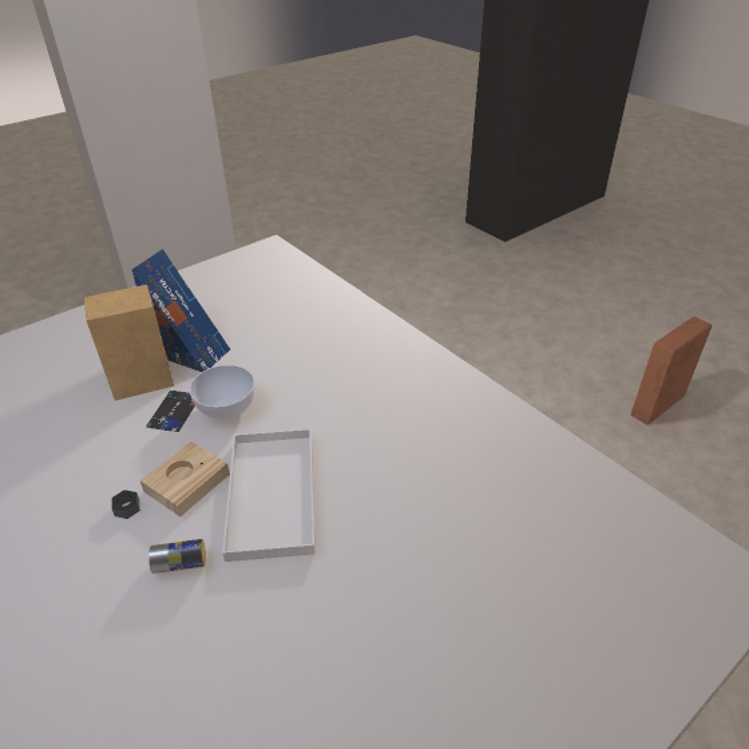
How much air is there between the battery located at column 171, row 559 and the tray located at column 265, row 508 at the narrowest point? ~2 centimetres
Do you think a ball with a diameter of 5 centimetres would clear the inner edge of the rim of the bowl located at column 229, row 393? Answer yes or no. yes
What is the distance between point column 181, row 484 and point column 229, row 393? ~20 centimetres
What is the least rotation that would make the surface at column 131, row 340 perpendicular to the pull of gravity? ~90°
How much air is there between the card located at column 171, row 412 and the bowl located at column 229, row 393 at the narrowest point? ~2 centimetres
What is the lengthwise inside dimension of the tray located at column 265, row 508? ~20 centimetres
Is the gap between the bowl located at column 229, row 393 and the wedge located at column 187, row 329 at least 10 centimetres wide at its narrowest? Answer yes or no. no
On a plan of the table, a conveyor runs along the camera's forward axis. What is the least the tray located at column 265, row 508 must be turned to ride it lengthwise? ~5°
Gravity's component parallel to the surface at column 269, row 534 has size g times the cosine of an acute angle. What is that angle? ~90°
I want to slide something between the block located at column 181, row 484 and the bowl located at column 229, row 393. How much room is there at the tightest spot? ~5 centimetres
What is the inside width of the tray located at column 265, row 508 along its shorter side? ~11 centimetres
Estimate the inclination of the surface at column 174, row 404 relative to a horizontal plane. ~0°
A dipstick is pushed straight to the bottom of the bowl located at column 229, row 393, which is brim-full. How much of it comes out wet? ~5 centimetres
